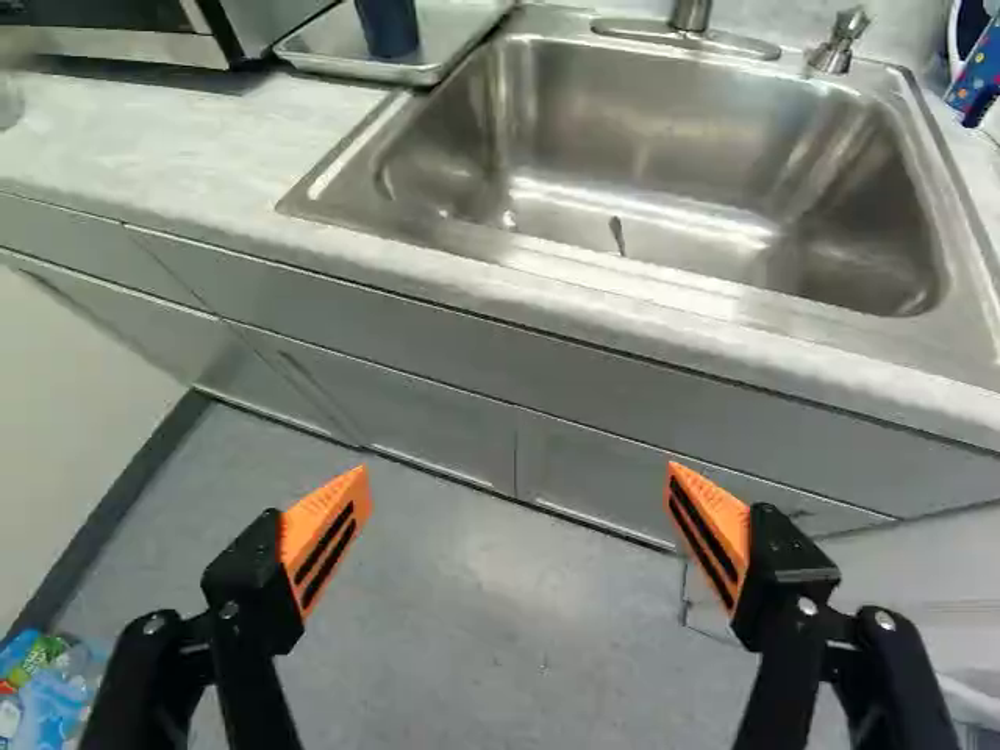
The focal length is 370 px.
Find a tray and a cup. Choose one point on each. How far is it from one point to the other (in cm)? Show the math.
Tray: at (324, 55), depth ≈ 45.0 cm
Cup: at (386, 30), depth ≈ 45.4 cm
Difference in the image plane ≈ 8.3 cm
Depth difference = 45.4 − 45.0 = 0.4 cm
Straight-line distance = √(difference in the image plane² + depth difference²) = √(8.3² + 0.4²) = 8.3 cm
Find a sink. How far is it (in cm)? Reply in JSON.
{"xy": [672, 174], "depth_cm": 59.5}
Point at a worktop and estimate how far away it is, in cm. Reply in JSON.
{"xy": [174, 149], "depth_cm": 39.5}
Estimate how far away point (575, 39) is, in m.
0.512
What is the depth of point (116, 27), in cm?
41.0
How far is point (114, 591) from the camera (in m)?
0.898
